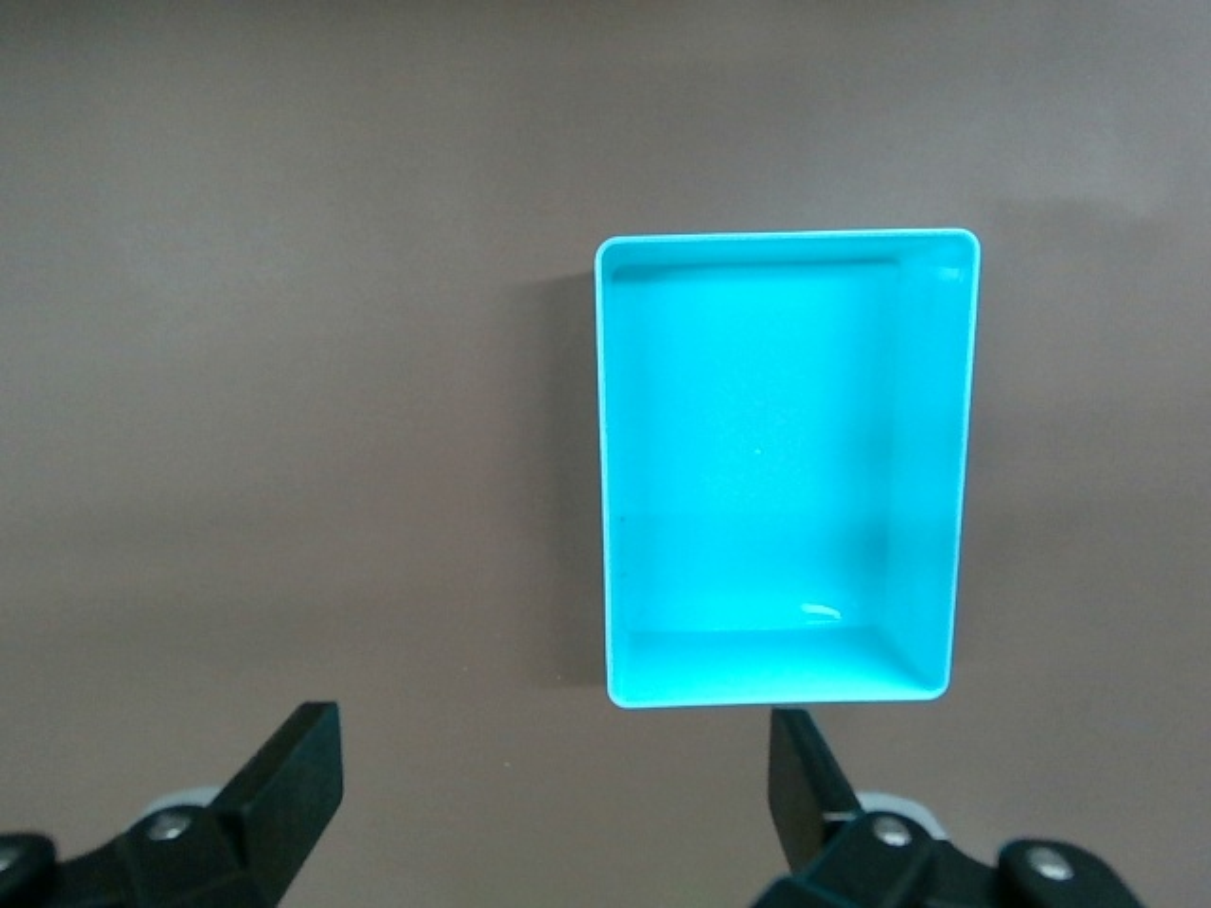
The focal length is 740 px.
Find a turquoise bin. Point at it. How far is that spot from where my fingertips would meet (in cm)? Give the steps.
Where the fingertips would meet: at (561, 723), depth ≈ 16.4 cm
Turquoise bin: at (784, 373), depth ≈ 56.5 cm
Ahead = object depth − fingertip depth = 56.5 − 16.4 = 40.1 cm
Right of the fingertips ≈ 14.5 cm
Down from the fingertips ≈ -12.4 cm
Straight-line distance = √(ahead² + right² + down²) = √(40.1² + 14.5² + (-12.4)²) = 44.4 cm
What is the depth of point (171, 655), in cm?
61.4
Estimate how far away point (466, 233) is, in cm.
54.9
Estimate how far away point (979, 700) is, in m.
0.617
